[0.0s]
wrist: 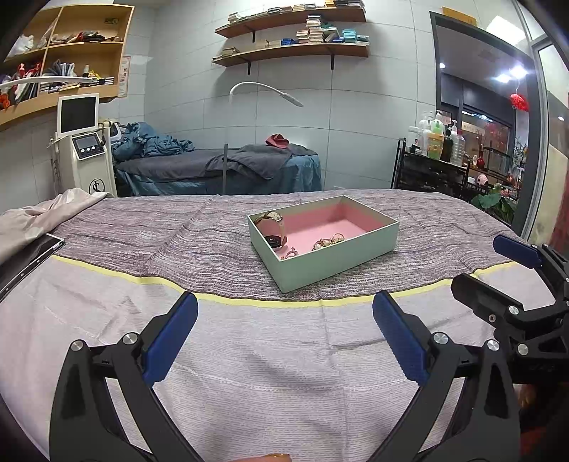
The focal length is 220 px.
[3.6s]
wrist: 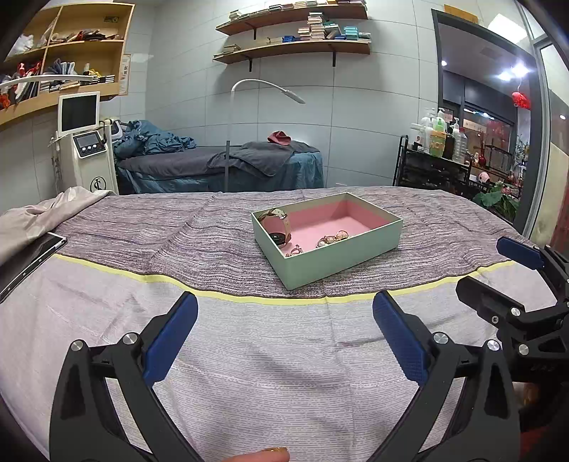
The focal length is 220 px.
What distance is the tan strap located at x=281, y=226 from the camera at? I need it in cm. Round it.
34
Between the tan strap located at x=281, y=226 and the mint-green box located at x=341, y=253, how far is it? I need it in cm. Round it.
11
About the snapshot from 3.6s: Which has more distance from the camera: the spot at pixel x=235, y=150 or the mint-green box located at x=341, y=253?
spot at pixel x=235, y=150
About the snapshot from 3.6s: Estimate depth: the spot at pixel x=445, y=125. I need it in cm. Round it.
80
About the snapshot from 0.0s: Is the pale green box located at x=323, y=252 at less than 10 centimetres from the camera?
No
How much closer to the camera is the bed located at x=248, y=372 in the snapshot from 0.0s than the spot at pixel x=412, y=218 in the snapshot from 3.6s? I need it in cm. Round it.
25
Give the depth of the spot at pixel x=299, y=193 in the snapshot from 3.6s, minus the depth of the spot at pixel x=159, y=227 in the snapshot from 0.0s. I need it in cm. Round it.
17
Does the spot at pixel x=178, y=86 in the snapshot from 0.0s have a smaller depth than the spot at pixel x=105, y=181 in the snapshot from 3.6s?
No
